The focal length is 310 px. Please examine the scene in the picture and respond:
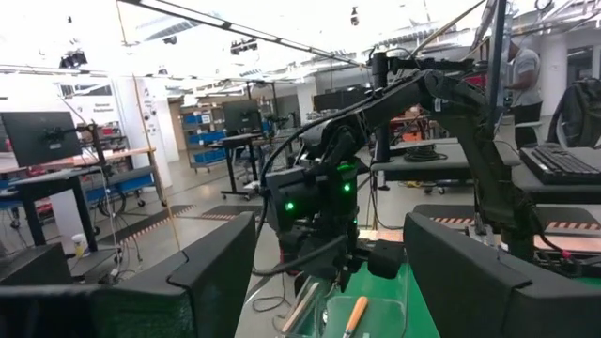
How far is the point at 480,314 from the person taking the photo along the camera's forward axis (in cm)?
6.8

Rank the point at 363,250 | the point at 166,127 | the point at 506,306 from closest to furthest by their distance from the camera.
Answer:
the point at 506,306
the point at 363,250
the point at 166,127

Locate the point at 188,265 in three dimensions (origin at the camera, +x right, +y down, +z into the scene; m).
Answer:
(-0.025, 0.020, 0.066)

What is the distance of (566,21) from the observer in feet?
14.194

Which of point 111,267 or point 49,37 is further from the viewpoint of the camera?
point 49,37

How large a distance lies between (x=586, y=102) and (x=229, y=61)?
5093mm

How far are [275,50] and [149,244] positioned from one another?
394.9 cm

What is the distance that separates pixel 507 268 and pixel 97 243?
380.6 cm

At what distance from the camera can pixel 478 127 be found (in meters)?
0.498

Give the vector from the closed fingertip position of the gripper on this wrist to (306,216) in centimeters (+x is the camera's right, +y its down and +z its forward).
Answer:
(-0.6, 4.0, 29.5)

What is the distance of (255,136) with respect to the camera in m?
4.515

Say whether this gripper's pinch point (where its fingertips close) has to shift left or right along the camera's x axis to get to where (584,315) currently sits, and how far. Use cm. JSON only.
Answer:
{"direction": "right", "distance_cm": 3.2}

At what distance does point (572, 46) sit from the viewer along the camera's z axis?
4.359 m

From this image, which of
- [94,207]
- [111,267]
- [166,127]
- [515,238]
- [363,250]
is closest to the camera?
[363,250]

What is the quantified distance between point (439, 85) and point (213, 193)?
484.5 centimetres

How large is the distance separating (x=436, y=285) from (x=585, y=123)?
139.85 inches

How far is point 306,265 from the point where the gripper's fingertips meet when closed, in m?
0.306

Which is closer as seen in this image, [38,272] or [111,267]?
[38,272]

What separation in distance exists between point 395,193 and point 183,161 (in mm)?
4358

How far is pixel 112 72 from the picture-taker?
4729 millimetres

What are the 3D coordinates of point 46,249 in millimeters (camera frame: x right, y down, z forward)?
(-1673, 505, 1961)

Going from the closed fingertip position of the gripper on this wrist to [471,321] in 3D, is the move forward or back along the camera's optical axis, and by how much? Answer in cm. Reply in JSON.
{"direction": "back", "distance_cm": 3.9}

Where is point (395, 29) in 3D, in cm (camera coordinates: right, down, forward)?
(154.9, -238.1, 506.2)

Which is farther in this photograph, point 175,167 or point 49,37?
point 175,167

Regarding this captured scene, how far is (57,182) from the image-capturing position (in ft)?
8.451

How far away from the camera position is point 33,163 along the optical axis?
230.7 centimetres

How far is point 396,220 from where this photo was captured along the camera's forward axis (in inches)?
119.41
